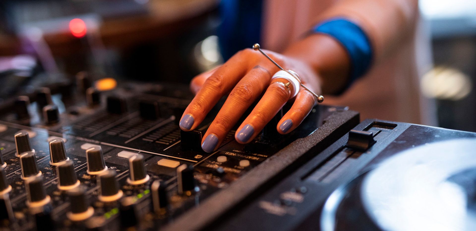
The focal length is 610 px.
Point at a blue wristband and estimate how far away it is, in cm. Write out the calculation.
Position in the image: (350, 44)
Endpoints: (333, 18), (366, 71)
Size in the image = sqrt((366 - 333)^2 + (71 - 18)^2) = 62 px
Physical size ≈ 6.3 cm
Depth = focal length * physical size / size in the image = 610 * 6.3 / 62 = 62.0 cm
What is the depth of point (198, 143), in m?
0.418
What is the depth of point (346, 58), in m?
0.615
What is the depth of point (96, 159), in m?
0.389
